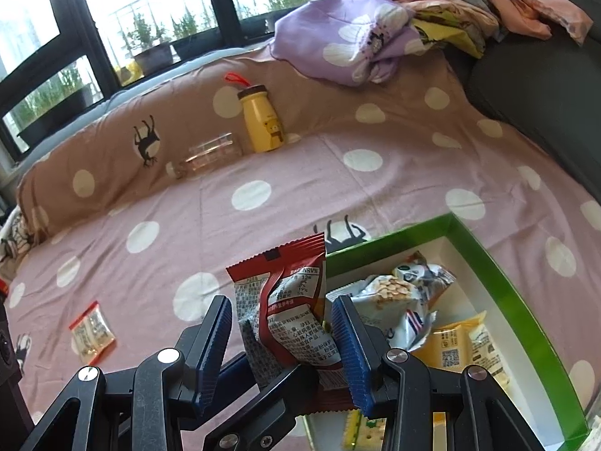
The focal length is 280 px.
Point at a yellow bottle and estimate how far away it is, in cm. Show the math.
Position in the image: (263, 119)
Edges: (245, 123), (277, 113)
Apparent size = √((277 − 245)² + (123 − 113)²) = 34 px
Physical size ≈ 6.8 cm
Depth = focal length × physical size / apparent size = 280 × 6.8 / 34 = 56.0 cm
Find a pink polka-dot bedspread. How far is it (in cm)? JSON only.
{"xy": [283, 183], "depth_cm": 46.0}
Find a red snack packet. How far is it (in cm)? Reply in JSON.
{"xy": [288, 306], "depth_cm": 11.2}
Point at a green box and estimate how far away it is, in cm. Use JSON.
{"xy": [503, 282], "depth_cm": 18.9}
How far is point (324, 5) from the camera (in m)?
0.52
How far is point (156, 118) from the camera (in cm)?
54.3
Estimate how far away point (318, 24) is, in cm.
49.6
